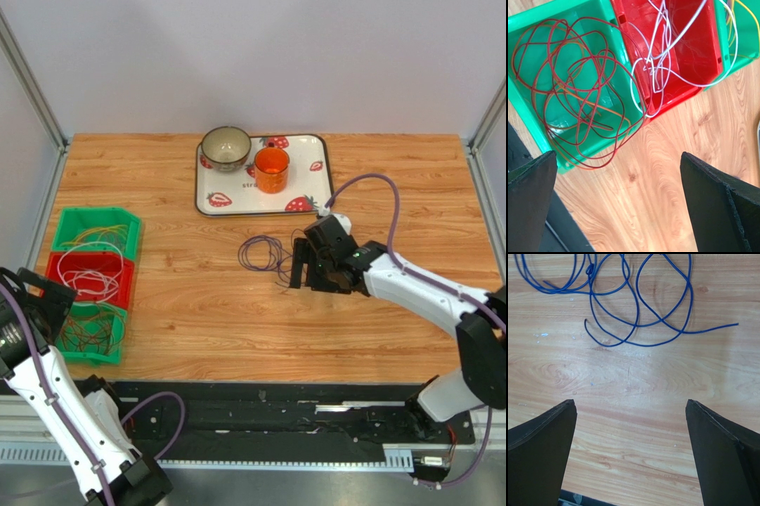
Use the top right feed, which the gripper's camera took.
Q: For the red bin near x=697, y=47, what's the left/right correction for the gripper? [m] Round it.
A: Best guess: 0.10 m to the right.
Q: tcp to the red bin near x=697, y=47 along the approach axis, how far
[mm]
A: 193 mm ahead.
